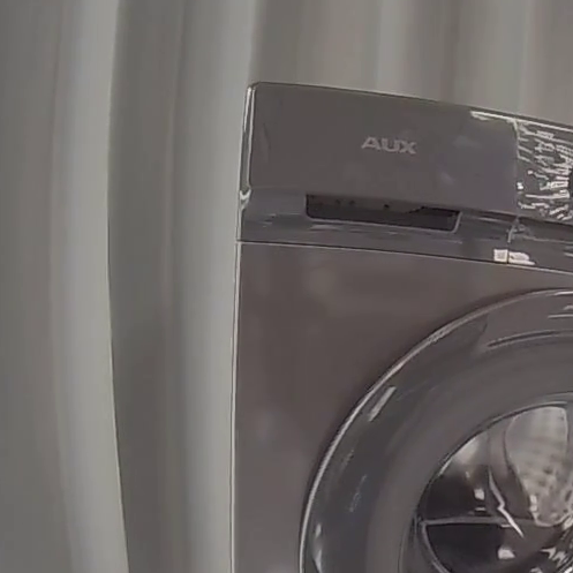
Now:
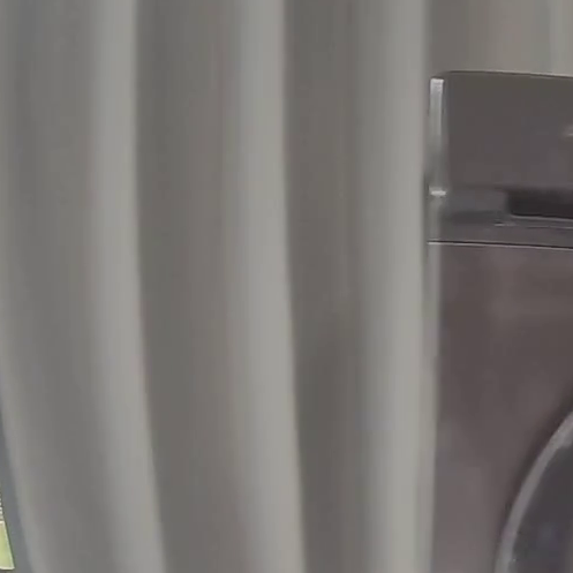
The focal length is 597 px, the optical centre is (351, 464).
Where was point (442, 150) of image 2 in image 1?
[249, 156]
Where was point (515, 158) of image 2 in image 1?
[317, 166]
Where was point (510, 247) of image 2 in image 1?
[309, 248]
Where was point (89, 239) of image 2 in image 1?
out of view
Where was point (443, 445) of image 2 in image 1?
[247, 432]
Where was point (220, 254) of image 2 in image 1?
[42, 245]
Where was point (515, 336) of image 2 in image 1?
[313, 330]
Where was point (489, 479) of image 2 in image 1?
[291, 463]
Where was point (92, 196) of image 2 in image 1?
out of view
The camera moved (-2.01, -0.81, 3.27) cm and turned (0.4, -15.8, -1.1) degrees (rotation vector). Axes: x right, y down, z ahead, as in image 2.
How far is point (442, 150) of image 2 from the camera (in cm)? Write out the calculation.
Match in image 1: (249, 156)
Lens distortion: too large to triangulate
Depth by eye ≈ 38.1 cm
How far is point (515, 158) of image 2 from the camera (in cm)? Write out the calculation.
Match in image 1: (317, 166)
Lens distortion: too large to triangulate
Depth by eye ≈ 37.3 cm
